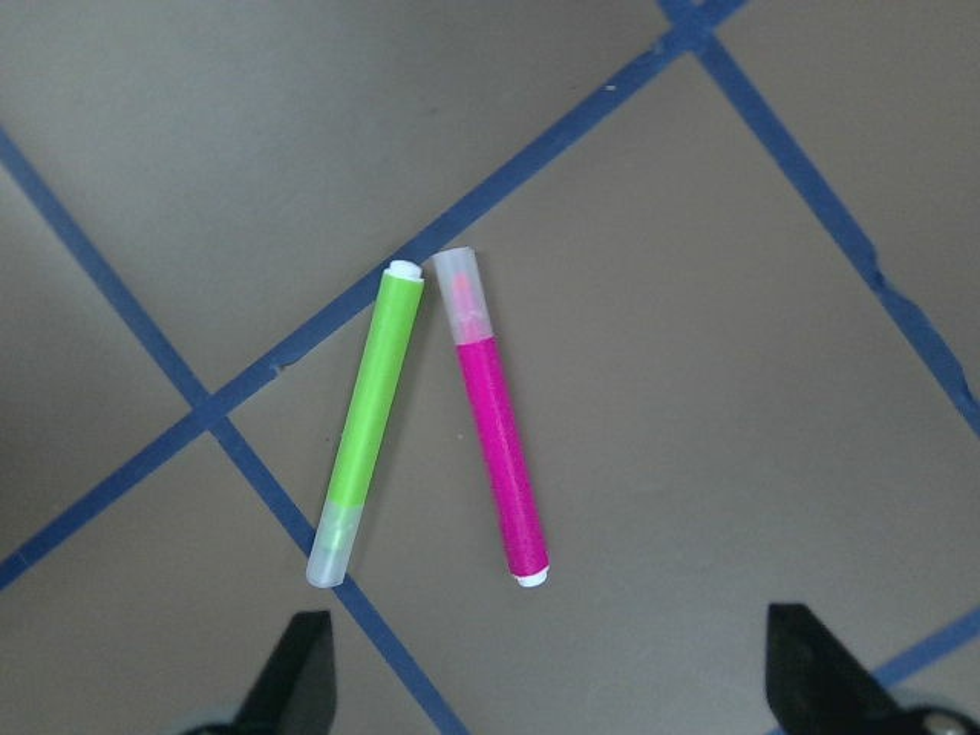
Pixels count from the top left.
The approach depth from the fingertips to the pen at column 457, row 271 is about 11.7 centimeters.
For alignment with the pen at column 457, row 271, the direction of travel is left.
In the wrist camera frame, the gripper points at the pen at column 457, row 271 by going up.
